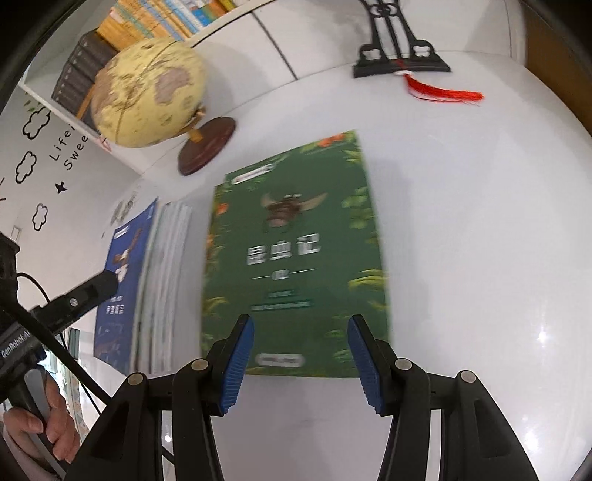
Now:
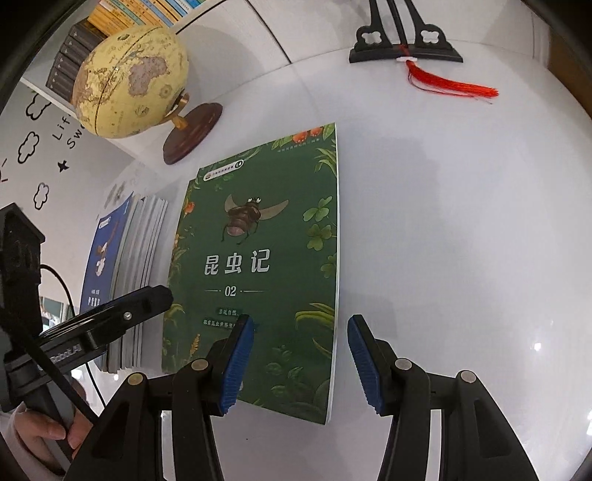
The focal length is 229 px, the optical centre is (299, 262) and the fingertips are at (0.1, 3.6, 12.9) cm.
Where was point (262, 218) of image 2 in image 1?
[304, 209]
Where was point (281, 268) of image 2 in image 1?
[329, 247]
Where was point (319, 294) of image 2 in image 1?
[369, 263]
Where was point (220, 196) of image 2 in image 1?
[254, 195]
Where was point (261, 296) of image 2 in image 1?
[314, 273]
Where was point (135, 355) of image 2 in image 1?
[165, 355]
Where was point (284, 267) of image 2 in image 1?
[333, 246]
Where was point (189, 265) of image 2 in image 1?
[229, 259]
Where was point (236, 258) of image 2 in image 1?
[282, 246]
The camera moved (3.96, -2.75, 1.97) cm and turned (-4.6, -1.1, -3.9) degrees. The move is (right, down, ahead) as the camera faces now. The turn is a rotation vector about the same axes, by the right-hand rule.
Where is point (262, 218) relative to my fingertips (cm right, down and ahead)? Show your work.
Same point in image 1: (304, 209)
Lens distortion: small
Without the rotation = (304, 209) rotated by (4.6, 1.1, 3.9) degrees = (313, 190)
Shift in x = 313 - 262 = 51 px
Pixels from centre = 313 - 299 = 14 px
Depth = (focal length * move right - pixels from centre * move ahead) / shift = (229 * 3.96 - 14 * 1.97) / 51 = (906.84 - 27.58) / 51 = 879.26 / 51 = 17.2 cm
Right of the camera = (x - centre x) * depth / focal length = (262 - 299) * 17.2 / 229 = -2.8 cm
Down from the camera = (y - centre y) * depth / focal length = (218 - 262) * 17.2 / 229 = -3.3 cm
Offset = (right, down, depth) - fingertips = (-2.8, -3.3, 17.2) - (0.1, 3.6, 12.9) = (-2.9, -6.9, 4.3) cm
Would closing now pinch that exact spot? no
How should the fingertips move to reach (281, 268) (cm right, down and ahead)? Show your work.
Same point in image 1: (329, 247)
Lens distortion: small
Without the rotation = (329, 247) rotated by (4.6, 1.1, 3.9) degrees = (335, 231)
Shift in x = 335 - 281 = 54 px
Pixels from centre = 335 - 299 = 36 px
Depth = (focal length * move right - pixels from centre * move ahead) / shift = (229 * 3.96 - 36 * 1.97) / 54 = (906.84 - 70.92) / 54 = 835.92 / 54 = 15.5 cm
Right of the camera = (x - centre x) * depth / focal length = (281 - 299) * 15.5 / 229 = -1.2 cm
Down from the camera = (y - centre y) * depth / focal length = (268 - 262) * 15.5 / 229 = 0.4 cm
Offset = (right, down, depth) - fingertips = (-1.2, 0.4, 15.5) - (0.1, 3.6, 12.9) = (-1.3, -3.2, 2.6) cm
Would closing now pinch that exact spot? no
